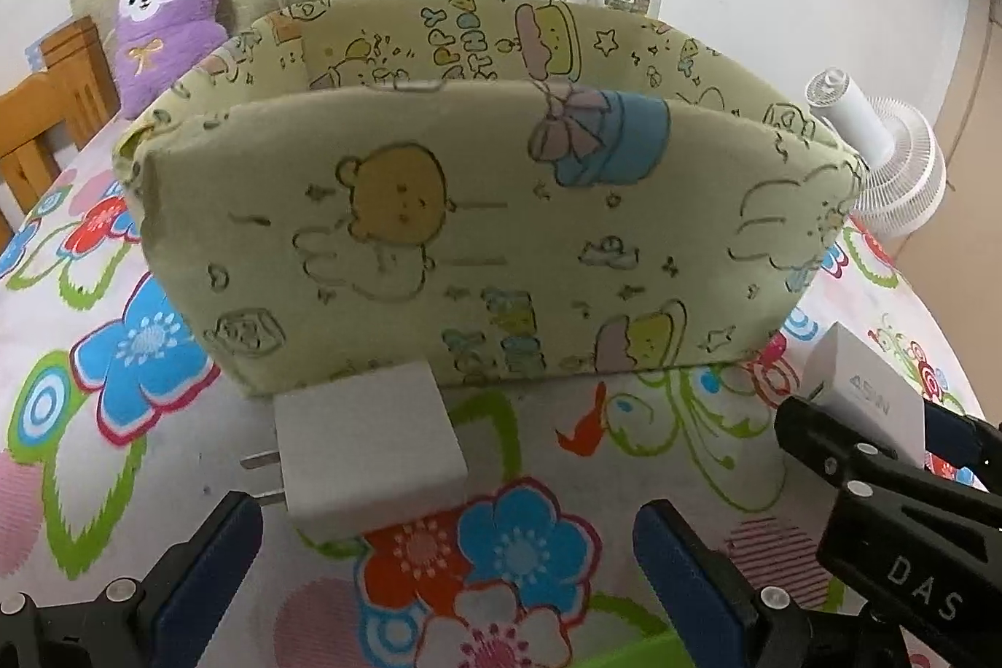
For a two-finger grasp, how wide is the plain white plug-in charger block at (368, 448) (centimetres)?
4.5 cm

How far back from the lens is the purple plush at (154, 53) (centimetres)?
28.5 cm

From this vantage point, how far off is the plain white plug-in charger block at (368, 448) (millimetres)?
109 mm

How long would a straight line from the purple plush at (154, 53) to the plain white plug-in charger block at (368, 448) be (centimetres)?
45.6 cm

